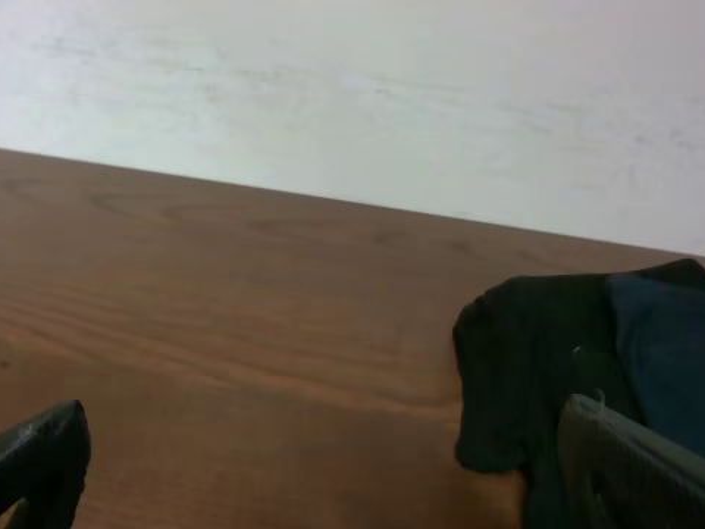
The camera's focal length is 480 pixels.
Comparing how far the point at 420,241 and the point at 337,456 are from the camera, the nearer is the point at 337,456.
